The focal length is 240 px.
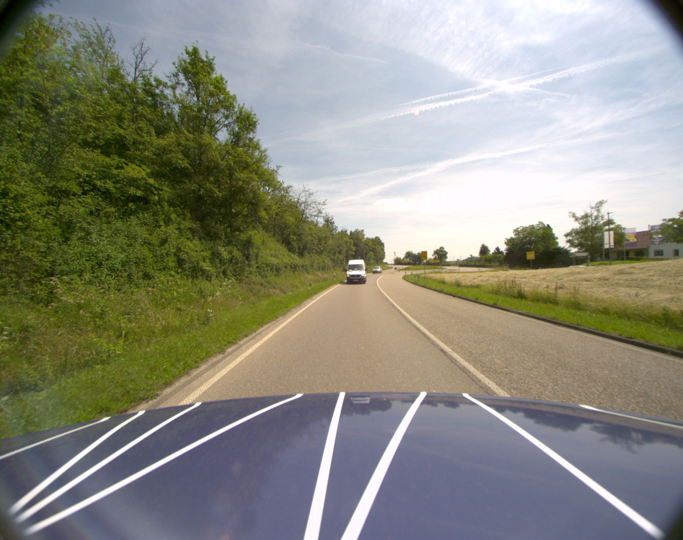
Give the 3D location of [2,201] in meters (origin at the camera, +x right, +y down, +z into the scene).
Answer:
(-6.68, -1.39, 4.71)

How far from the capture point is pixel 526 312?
8197 millimetres

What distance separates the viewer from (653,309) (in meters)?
6.64

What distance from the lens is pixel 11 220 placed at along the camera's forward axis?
4832 mm

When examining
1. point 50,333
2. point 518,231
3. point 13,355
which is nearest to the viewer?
point 13,355

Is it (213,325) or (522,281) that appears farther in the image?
(522,281)

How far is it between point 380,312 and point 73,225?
931 cm

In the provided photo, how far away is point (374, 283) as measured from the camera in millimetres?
26454

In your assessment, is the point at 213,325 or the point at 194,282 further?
the point at 194,282

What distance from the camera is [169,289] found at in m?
8.32

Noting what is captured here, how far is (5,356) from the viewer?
3657 mm

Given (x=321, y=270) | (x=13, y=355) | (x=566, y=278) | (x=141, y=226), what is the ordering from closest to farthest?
(x=13, y=355) < (x=141, y=226) < (x=566, y=278) < (x=321, y=270)

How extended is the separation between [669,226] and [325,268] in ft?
160

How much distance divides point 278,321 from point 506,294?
36.6 ft

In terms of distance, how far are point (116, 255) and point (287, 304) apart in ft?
18.6

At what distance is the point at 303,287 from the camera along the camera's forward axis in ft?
64.9

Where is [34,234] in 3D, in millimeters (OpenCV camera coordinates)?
(-6637, -826, 5163)

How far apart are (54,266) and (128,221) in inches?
167

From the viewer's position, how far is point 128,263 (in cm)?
720

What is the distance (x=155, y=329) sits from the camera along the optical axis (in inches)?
233

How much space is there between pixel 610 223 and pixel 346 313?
2826 inches

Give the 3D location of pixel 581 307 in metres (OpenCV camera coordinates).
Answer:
(7.99, 1.15, 8.04)

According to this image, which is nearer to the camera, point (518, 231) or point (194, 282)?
point (194, 282)
